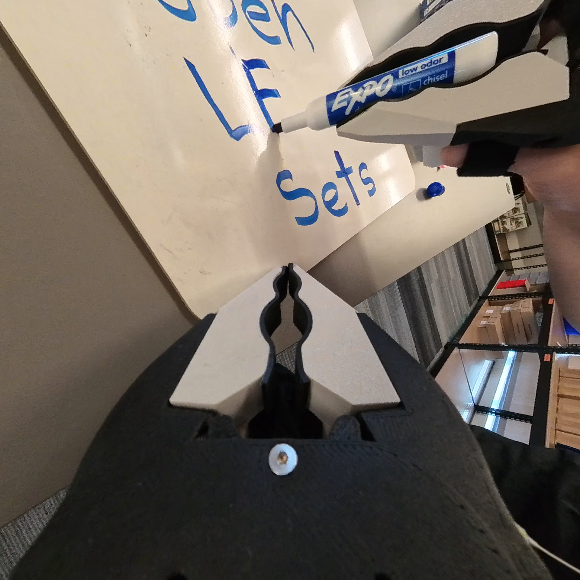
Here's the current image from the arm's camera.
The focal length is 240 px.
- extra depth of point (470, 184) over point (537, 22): 36.7 centimetres.
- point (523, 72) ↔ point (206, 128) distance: 15.4 centimetres.
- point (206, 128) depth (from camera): 13.6 centimetres.
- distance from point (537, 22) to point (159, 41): 18.8 centimetres.
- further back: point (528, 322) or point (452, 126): Point (528, 322).
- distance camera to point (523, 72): 11.0 centimetres.
